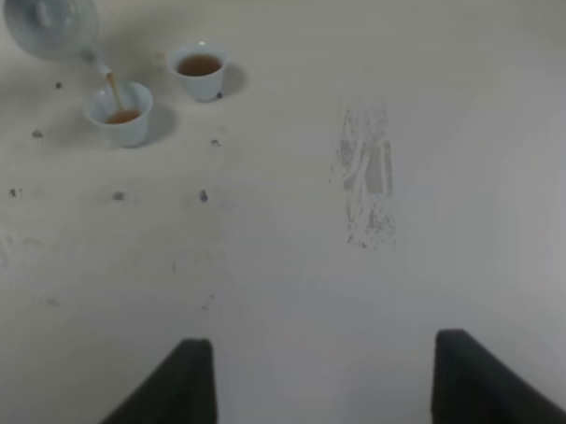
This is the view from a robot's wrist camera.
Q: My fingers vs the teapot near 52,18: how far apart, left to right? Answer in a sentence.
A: The left/right displacement of the teapot near 52,18 relative to the tool tip is 19.8 cm to the left.
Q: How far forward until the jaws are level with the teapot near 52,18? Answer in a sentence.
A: To be level with the teapot near 52,18, the gripper must still advance 38.2 cm.
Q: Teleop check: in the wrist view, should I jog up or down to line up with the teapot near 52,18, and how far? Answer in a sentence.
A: The vertical component of the teapot near 52,18's offset from the gripper axis, in the wrist image, is 4.9 cm up.
